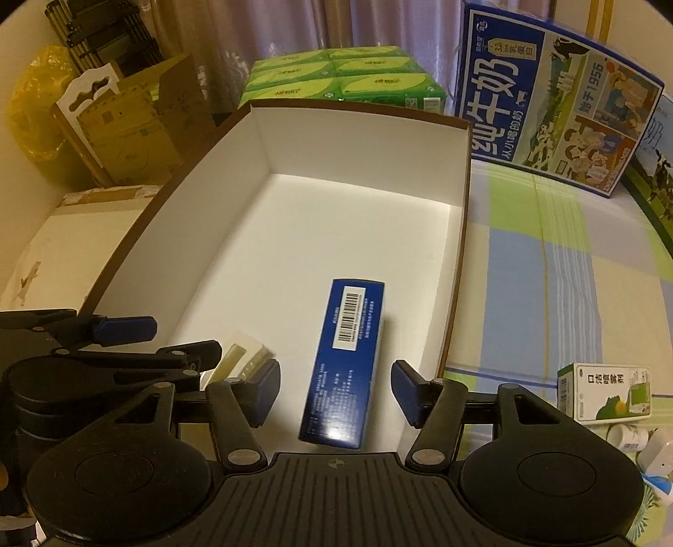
[request] What is the direct line distance between the blue-and-white cardboard medicine box at x=347, y=361 and the spot at x=225, y=133?
[reply] 26.1 cm
[request] What's the 3D distance the spot at x=368, y=74 to the spot at x=197, y=121?
[reply] 80.9 cm
[request] Looking at this photo, what's the depth of the blue-and-white cardboard medicine box at x=347, y=361?
[reply] 20.0 cm
[request] What's the distance to the spot at x=75, y=238 from the camera position?
[reply] 81.7 cm
[request] The spot at x=99, y=129 — depth?
[reply] 73.9 cm
